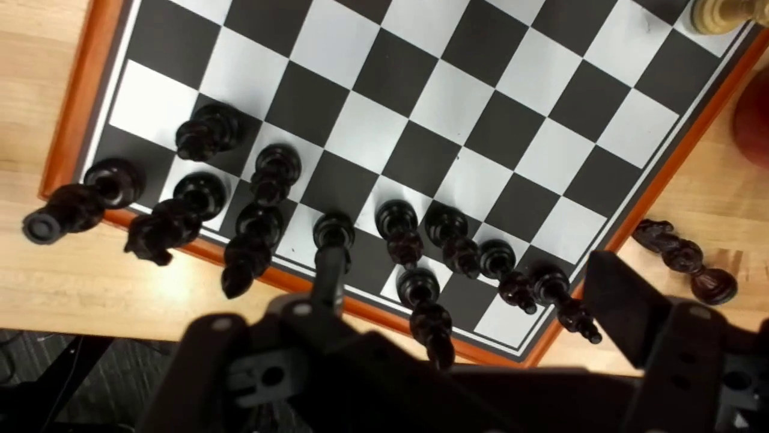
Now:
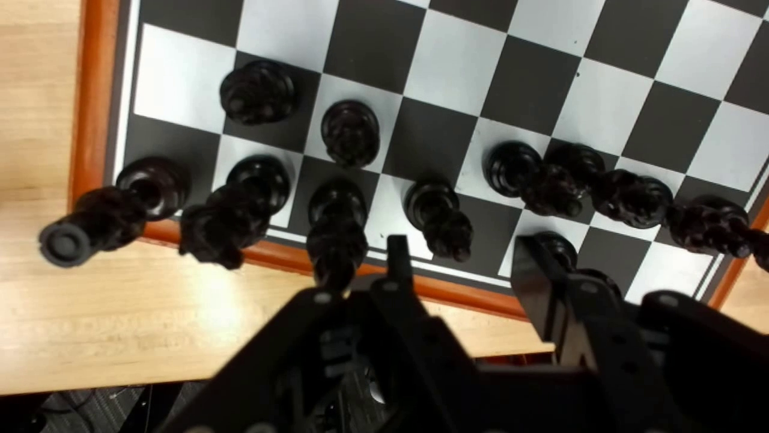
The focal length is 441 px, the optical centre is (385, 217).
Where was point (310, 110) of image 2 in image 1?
[250, 146]
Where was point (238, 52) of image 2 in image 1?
[200, 93]
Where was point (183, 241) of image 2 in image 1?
[128, 242]
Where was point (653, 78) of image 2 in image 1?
[513, 170]
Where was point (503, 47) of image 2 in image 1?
[404, 127]
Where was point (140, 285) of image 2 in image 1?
[90, 254]
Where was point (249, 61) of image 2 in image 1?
[207, 103]
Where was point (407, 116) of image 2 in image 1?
[324, 164]
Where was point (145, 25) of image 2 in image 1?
[129, 60]
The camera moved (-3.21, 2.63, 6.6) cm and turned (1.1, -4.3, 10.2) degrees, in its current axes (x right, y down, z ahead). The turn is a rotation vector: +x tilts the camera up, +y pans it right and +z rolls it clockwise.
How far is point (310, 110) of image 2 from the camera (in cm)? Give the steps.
Match in image 1: (250, 146)
Lens distortion: small
With the camera's turn undone = (250, 146) rotated by (-1.1, 4.3, -10.2) degrees = (276, 178)
Parallax in y = 178 - 110 = 68 px
Pixels from centre = 178 - 217 = -39 px
Depth = (focal length * move down - pixels from centre * move ahead) / parallax = (441 * 2.63 - (-39) * 6.6) / 68 = (1159.83 - (-257.4)) / 68 = 1417.23 / 68 = 20.8 cm
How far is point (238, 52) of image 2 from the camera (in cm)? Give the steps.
Match in image 1: (200, 93)
Lens distortion: small
With the camera's turn undone = (200, 93) rotated by (-1.1, 4.3, -10.2) degrees = (221, 136)
Parallax in y = 136 - 52 = 84 px
Pixels from centre = 136 - 217 = -81 px
Depth = (focal length * move down - pixels from centre * move ahead) / parallax = (441 * 2.63 - (-81) * 6.6) / 84 = (1159.83 - (-534.6)) / 84 = 1694.43 / 84 = 20.2 cm
